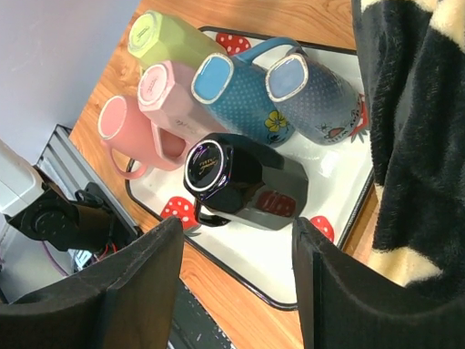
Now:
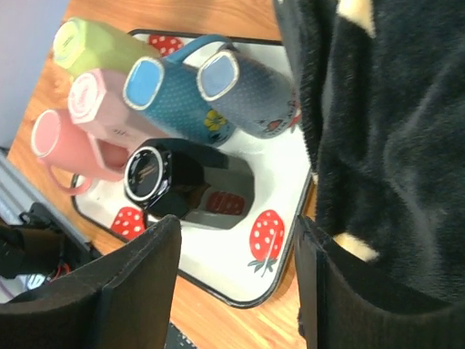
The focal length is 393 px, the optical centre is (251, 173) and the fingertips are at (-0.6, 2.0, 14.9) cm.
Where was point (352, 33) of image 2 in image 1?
[443, 46]
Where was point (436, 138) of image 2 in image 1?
out of view
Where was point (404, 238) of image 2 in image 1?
out of view
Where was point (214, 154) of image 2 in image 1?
[271, 154]
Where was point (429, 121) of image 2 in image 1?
out of view
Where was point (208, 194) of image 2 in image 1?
[260, 193]
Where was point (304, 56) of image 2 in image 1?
[382, 66]
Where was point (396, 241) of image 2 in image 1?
[464, 260]
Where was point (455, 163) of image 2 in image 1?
out of view
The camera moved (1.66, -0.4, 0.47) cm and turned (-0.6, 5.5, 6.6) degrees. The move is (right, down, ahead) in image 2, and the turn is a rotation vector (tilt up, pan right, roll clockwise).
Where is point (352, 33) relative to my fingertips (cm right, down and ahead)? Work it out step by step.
In image 1: (443, 46)
Lens distortion: small
Corrected for the turn = (443, 46) rotated by (0.6, -5.5, -6.6) degrees = (384, 28)
Shift in x = 384 - 352 = 32 px
Pixels from centre = 384 - 251 = 133 px
Depth = (focal length · move right - pixels from centre · move ahead) / shift = (393 · 1.66 - 133 · 0.47) / 32 = (652.38 - 62.51) / 32 = 589.87 / 32 = 18.4 cm
Right of the camera = (x - centre x) · depth / focal length = (352 - 251) · 18.4 / 393 = 4.7 cm
Down from the camera = (y - centre y) · depth / focal length = (33 - 173) · 18.4 / 393 = -6.6 cm
Offset = (right, down, depth) - fingertips = (4.7, -6.6, 18.4) - (-0.6, 2.0, 14.9) = (5.3, -8.6, 3.5) cm
If I closed now, would that point be between the fingertips? no
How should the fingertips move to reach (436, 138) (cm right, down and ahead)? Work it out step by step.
In image 1: out of view, so can't triangulate
Depth by eye ≈ 15.0 cm
Right of the camera = (x - centre x) · depth / focal length = (436 - 251) · 15.0 / 393 = 7.1 cm
Down from the camera = (y - centre y) · depth / focal length = (138 - 173) · 15.0 / 393 = -1.3 cm
Offset = (right, down, depth) - fingertips = (7.1, -1.3, 15.0) - (-0.6, 2.0, 14.9) = (7.7, -3.3, 0.1) cm
If I closed now, would that point be between the fingertips? no
